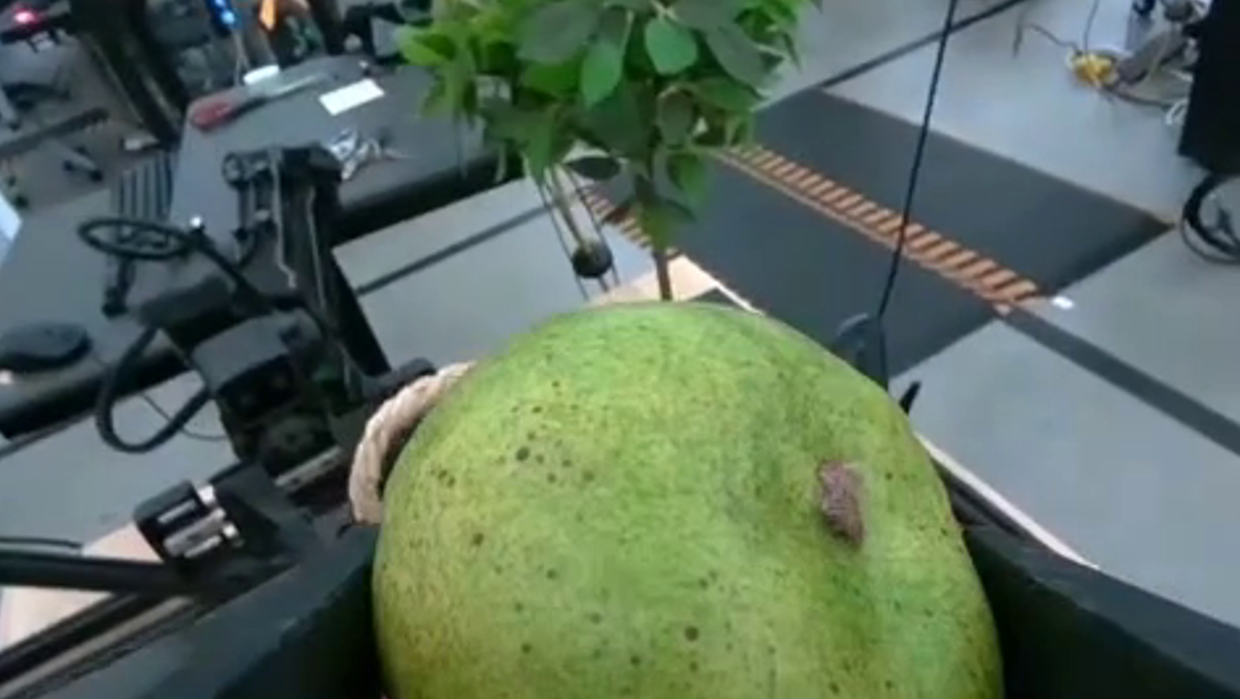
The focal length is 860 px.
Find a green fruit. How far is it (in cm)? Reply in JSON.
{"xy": [686, 626], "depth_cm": 7.5}
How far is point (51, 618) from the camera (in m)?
0.742
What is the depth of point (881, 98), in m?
3.057
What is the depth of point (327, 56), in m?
1.344
